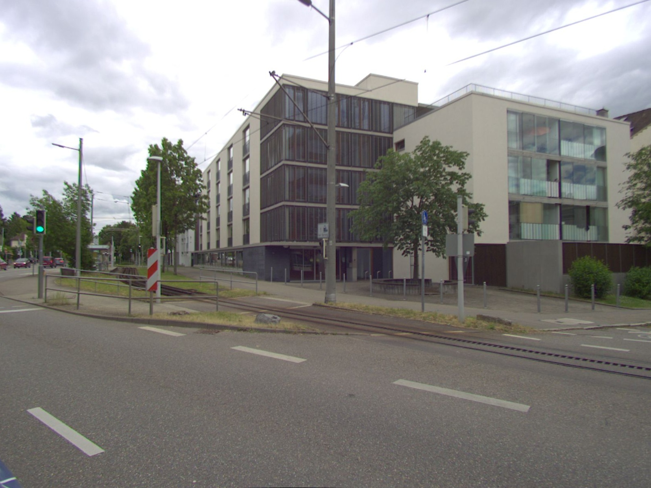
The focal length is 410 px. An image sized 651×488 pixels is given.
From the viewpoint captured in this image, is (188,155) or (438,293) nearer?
(438,293)

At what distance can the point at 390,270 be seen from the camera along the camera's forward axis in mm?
30904

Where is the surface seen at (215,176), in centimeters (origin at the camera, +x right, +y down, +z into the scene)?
(-1349, -802, 4891)

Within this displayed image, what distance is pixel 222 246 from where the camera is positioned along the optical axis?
4479 centimetres

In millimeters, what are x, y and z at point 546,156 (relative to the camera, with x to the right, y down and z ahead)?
(13925, -5372, 26778)

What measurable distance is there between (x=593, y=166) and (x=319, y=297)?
77.9ft

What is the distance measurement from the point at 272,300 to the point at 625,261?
1856 centimetres

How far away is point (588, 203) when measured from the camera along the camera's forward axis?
2843 centimetres

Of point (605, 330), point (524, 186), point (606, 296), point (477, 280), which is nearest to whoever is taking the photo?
point (605, 330)

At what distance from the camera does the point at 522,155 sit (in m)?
25.7

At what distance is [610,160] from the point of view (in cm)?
2961

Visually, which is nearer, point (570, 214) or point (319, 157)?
point (319, 157)

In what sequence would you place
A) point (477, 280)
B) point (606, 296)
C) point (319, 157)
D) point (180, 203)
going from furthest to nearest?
point (180, 203)
point (319, 157)
point (477, 280)
point (606, 296)

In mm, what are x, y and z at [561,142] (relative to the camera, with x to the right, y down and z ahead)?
(15286, -6453, 27605)

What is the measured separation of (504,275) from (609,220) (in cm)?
1268

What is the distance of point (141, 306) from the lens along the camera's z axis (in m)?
11.8

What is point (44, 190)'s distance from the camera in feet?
98.5

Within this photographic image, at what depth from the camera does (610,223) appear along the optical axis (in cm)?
2936

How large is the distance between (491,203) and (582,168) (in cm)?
1016

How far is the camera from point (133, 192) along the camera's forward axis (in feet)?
159

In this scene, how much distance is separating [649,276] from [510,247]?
5.93 metres

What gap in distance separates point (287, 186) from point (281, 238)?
3.43 metres

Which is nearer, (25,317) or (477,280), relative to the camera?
(25,317)
